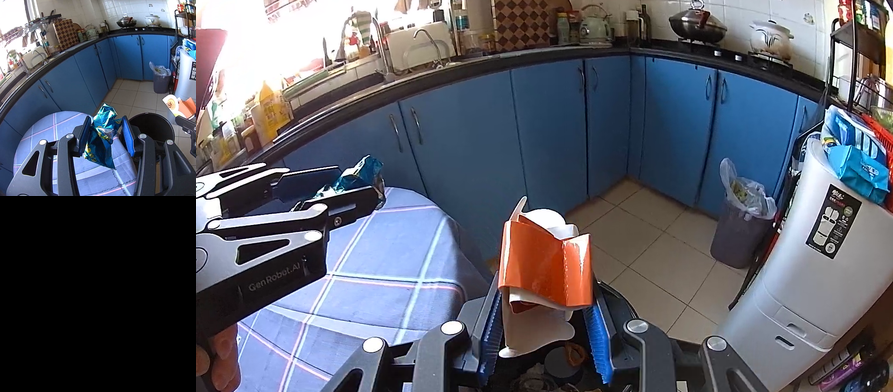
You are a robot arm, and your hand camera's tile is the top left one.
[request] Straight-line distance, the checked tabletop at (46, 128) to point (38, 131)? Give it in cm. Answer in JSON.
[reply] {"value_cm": 5.5}
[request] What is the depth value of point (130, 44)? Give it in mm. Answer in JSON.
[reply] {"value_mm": 1038}
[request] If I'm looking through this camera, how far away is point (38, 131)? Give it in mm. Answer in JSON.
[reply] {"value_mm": 368}
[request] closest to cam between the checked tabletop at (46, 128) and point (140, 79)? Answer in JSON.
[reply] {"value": "checked tabletop at (46, 128)"}
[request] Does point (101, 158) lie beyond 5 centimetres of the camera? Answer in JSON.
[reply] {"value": true}
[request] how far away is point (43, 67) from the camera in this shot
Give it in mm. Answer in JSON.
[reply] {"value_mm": 557}
